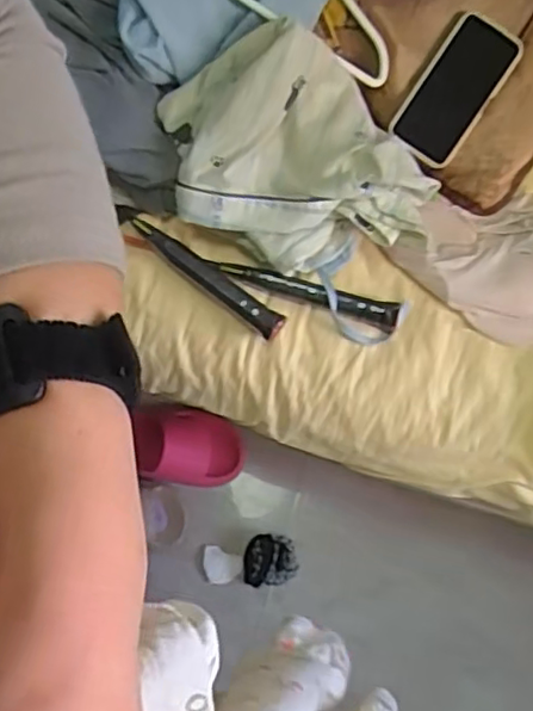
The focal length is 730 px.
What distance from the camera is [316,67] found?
0.777m

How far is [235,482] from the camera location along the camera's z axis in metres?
1.208

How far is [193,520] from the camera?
1202 mm

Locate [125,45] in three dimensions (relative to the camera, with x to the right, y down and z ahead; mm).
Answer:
(-147, -323, 744)

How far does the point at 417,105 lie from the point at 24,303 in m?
0.701

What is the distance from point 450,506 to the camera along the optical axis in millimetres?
1216

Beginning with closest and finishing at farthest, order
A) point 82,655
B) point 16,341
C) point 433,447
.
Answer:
1. point 82,655
2. point 16,341
3. point 433,447

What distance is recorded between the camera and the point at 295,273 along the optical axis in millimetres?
813

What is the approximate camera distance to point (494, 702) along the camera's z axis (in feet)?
3.860

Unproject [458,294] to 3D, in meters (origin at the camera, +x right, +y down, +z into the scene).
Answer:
(0.216, -0.070, 0.830)

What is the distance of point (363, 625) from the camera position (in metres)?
1.175

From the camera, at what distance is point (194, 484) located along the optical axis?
3.933 ft

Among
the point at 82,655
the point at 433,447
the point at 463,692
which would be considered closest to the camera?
the point at 82,655

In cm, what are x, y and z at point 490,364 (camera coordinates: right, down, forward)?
(24.7, 0.9, 81.4)

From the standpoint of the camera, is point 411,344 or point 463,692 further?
point 463,692

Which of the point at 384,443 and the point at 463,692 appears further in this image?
the point at 463,692

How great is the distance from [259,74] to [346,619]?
2.760ft

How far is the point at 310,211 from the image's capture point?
30.50 inches

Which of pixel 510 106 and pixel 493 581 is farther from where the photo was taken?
pixel 493 581

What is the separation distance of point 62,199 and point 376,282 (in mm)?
622

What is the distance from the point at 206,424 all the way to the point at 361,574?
1.137ft

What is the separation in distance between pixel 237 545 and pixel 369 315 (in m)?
0.547

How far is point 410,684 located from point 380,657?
58 mm
